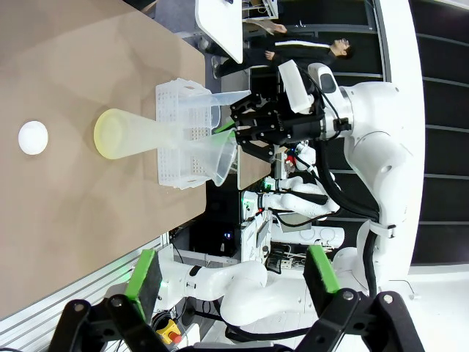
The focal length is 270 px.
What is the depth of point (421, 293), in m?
3.66
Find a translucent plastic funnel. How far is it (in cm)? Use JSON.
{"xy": [214, 150], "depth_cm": 44.0}
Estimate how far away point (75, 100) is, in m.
0.41
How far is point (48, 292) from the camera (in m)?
0.35
